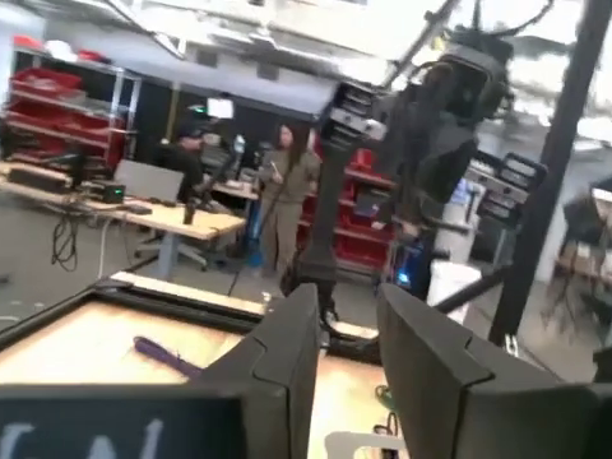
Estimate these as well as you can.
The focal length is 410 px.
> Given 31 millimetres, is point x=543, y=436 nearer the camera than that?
No.
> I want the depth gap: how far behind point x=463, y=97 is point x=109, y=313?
366 millimetres.
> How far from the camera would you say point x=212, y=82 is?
5022 millimetres.
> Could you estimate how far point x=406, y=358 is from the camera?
83 millimetres.
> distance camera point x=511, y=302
718 millimetres.
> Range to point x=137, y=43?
4859 millimetres.
